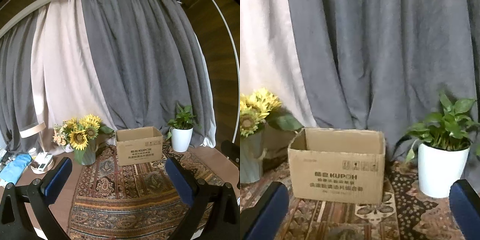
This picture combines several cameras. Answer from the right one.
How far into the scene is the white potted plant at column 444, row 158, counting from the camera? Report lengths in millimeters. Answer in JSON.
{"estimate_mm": 540}
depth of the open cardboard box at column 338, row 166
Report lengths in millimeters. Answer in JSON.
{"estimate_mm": 530}
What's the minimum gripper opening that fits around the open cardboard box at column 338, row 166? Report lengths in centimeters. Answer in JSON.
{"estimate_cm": 22.9}
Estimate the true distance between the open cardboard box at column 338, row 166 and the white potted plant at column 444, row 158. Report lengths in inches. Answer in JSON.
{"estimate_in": 9.9}
